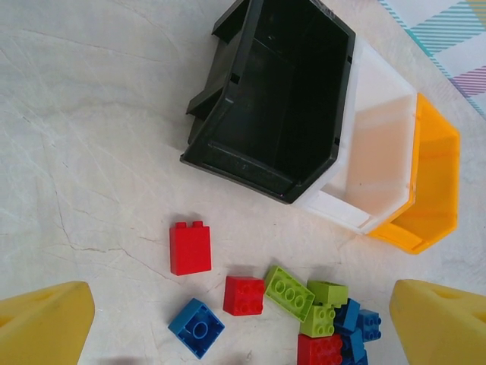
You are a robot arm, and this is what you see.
I'm about to grab the blue lego near 196,326. How wide is it, in cm?
About 3.6cm.
Now determine: the blue lego near 196,326 or the orange bin near 421,224, which is farther from the camera?
The orange bin.
From where this photo was taken, how far away is the black bin near 269,108, in cm?
About 32.8cm.
